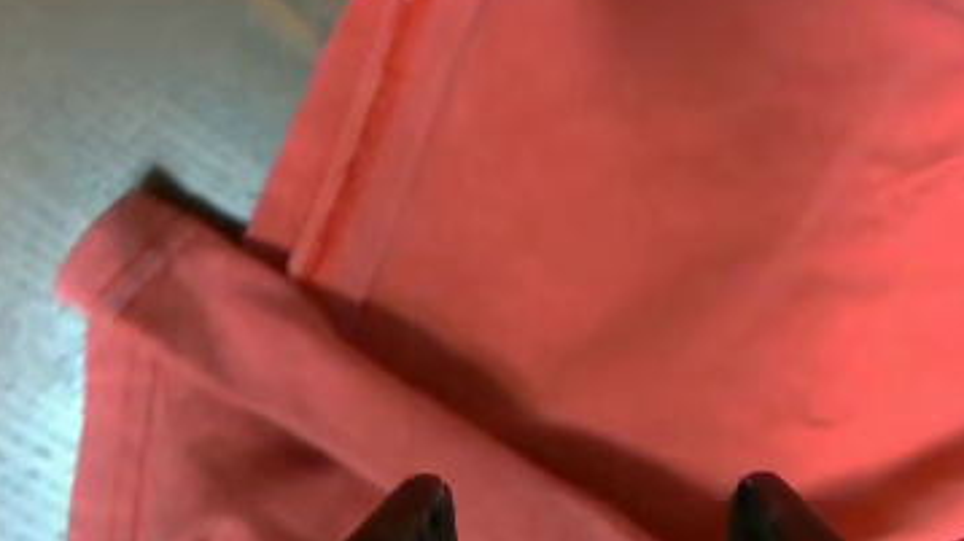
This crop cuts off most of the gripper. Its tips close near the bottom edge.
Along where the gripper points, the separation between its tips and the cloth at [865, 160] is 16 centimetres.
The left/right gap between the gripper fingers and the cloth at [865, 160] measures 8 centimetres to the right.
